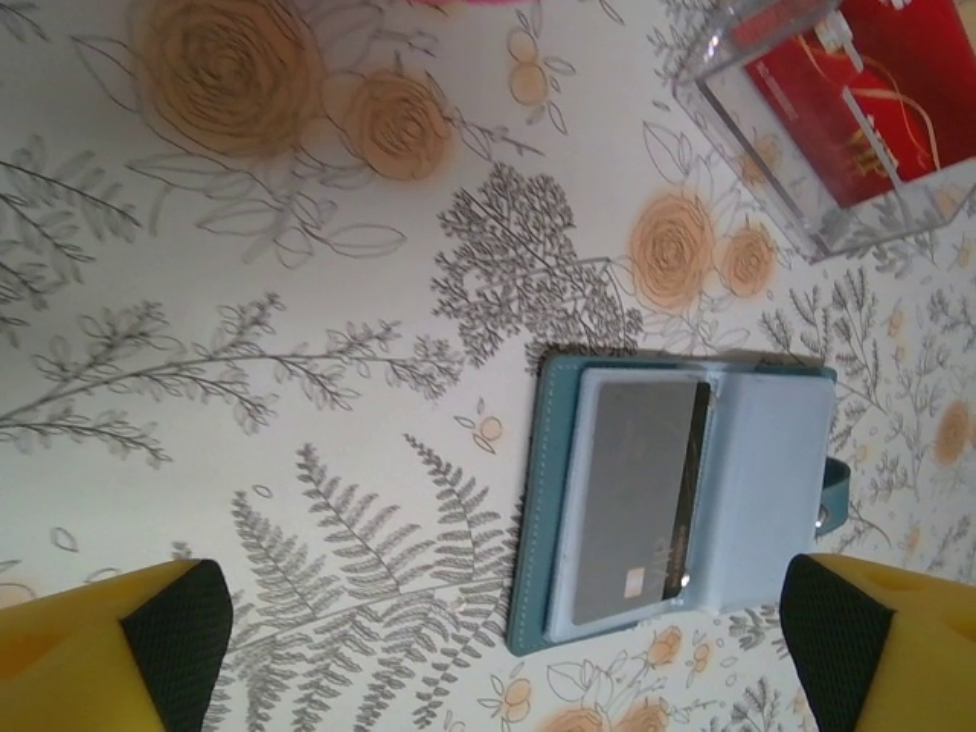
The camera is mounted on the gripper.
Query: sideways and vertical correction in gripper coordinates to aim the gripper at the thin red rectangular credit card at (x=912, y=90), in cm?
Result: Right 13.8 centimeters / up 6.9 centimeters.
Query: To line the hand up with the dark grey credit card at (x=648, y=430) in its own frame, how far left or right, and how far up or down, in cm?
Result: Right 5.2 centimeters / down 3.8 centimeters.
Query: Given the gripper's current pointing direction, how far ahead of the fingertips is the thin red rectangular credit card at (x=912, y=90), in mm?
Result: Roughly 148 millimeters.
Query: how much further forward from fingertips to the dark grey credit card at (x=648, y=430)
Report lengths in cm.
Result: Roughly 10.6 centimeters.
